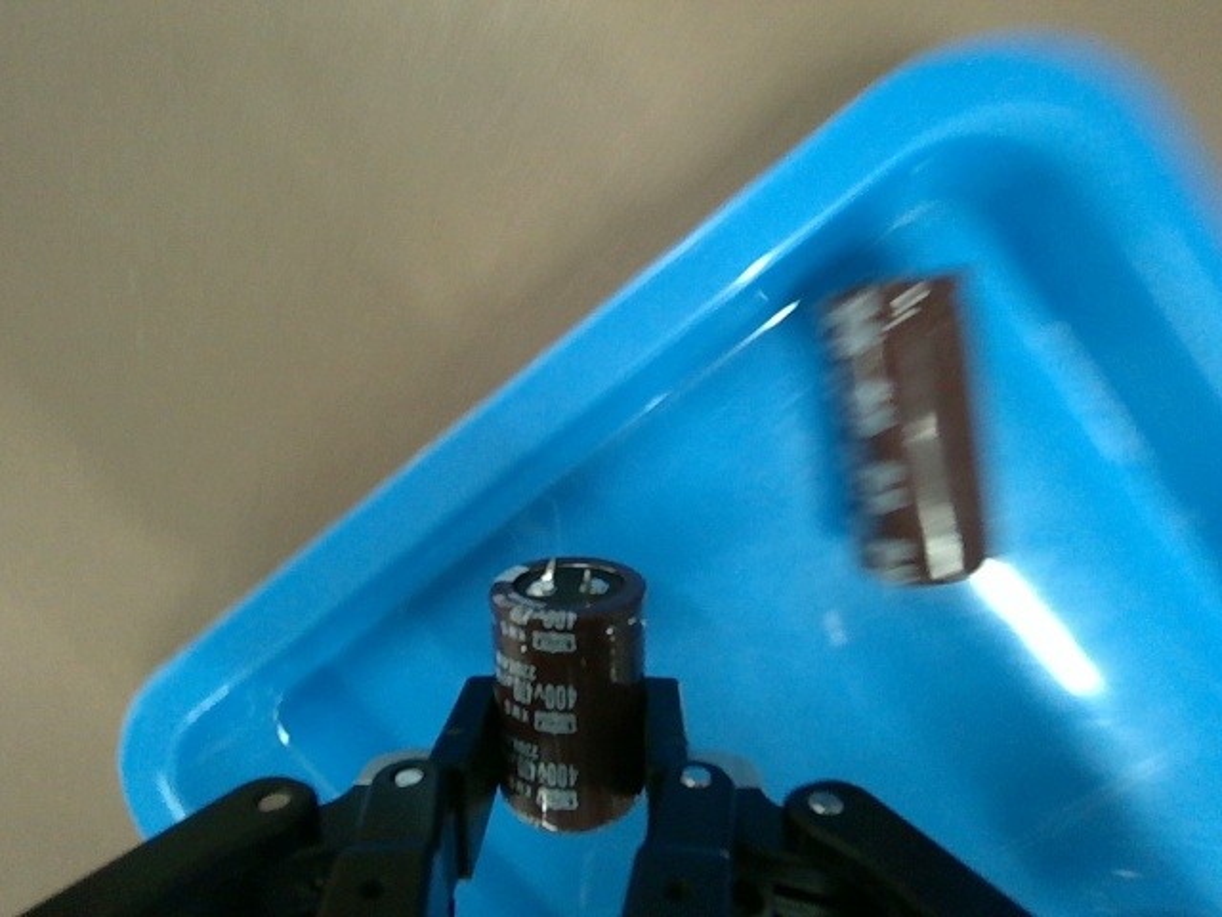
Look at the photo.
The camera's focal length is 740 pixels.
If this photo were mirrored by mistake, on which side of the dark brown capacitor at pixel x=892, y=333 would the dark-brown cylindrical capacitor at pixel x=566, y=612 appear, left or right?
[A] left
[B] right
B
To set a block down between the dark brown capacitor at pixel x=892, y=333 and the dark-brown cylindrical capacitor at pixel x=566, y=612 in the image, which side of the dark brown capacitor at pixel x=892, y=333 should it go on, right or left?
[A] left
[B] right
A
If this photo were flipped upside down, would the dark brown capacitor at pixel x=892, y=333 appear below the dark-brown cylindrical capacitor at pixel x=566, y=612?
[A] no
[B] yes
B
